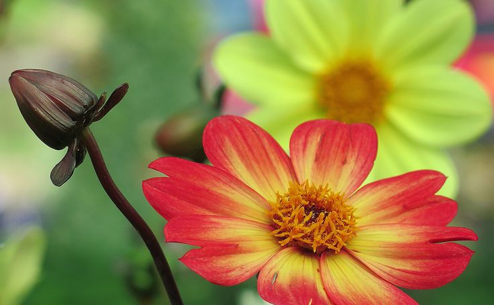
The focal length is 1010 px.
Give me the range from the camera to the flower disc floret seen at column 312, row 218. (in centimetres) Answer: 23.4cm.
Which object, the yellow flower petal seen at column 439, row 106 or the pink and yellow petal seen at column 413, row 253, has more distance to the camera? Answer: The yellow flower petal.
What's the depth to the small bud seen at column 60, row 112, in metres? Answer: 0.201m.
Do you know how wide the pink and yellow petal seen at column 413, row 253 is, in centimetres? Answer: 1.4cm.
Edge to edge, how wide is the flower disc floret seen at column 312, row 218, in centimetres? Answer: 2.0cm.
